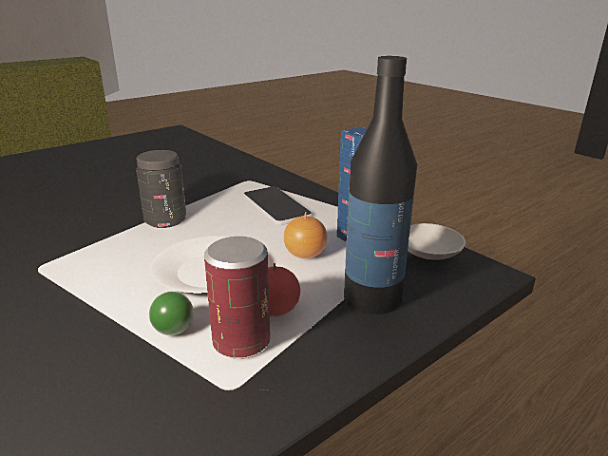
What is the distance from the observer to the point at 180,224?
2.756 ft

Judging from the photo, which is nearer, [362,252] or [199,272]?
[362,252]

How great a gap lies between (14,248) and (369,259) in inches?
21.87

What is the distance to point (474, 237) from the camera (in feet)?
7.611

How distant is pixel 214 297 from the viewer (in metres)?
0.511

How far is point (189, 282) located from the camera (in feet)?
2.203

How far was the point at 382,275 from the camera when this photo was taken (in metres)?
0.592

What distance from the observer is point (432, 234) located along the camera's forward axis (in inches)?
31.12

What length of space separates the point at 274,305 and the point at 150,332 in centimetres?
14.9

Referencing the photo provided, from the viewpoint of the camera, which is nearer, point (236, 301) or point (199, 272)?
point (236, 301)

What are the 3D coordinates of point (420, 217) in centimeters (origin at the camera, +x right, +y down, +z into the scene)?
(59.5, -5.6, 252.3)

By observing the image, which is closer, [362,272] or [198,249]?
[362,272]

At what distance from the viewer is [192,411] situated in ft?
1.564

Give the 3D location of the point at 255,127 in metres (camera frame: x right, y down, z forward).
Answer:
(-0.401, -0.822, 4.042)

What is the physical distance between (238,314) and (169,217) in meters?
0.359

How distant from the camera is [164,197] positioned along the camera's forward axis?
0.799 m

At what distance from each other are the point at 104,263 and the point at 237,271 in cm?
32.7

